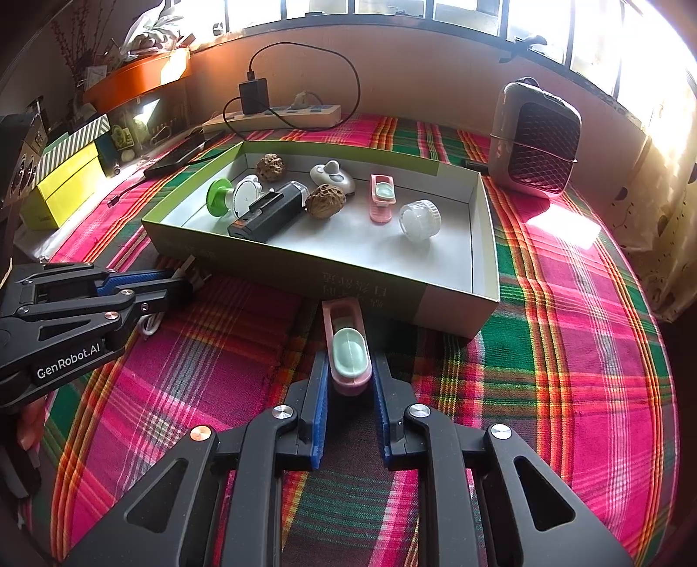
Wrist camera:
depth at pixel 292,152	23.5 centimeters
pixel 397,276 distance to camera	11.9 centimeters
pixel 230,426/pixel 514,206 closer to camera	pixel 230,426
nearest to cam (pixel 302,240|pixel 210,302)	pixel 210,302
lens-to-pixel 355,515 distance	8.4 centimeters
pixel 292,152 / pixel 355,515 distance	28.2 centimeters
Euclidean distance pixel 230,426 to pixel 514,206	31.0 centimeters
